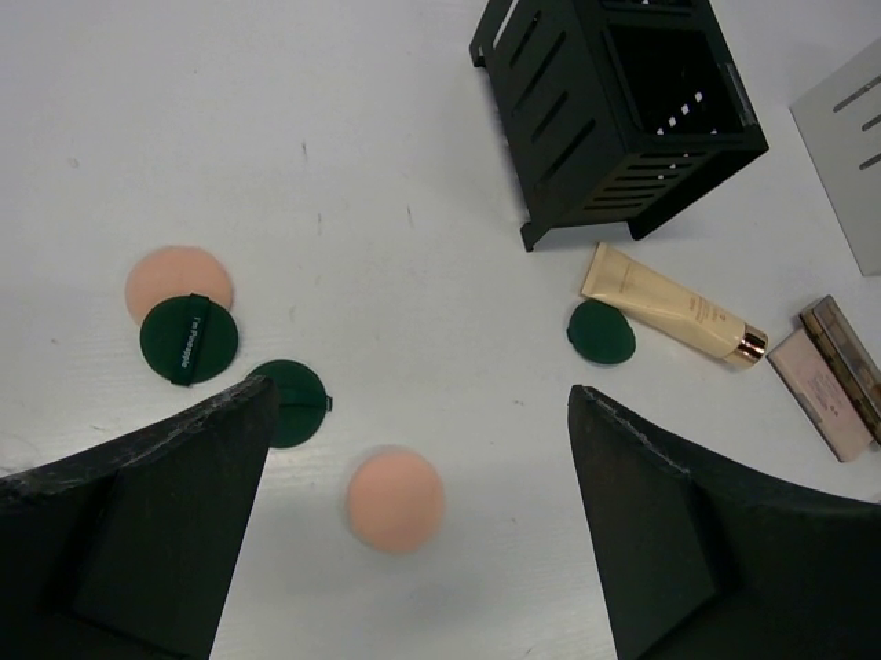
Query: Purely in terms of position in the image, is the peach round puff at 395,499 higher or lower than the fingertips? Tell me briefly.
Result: In the image, the peach round puff at 395,499 appears lower than the fingertips.
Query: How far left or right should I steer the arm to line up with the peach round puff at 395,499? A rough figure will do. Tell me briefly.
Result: Looks like 2cm left.
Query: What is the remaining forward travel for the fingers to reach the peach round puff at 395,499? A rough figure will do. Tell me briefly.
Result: Close to 5cm.
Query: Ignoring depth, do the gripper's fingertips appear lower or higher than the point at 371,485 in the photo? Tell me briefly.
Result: In the photo, the gripper's fingertips appear higher than the point at 371,485.
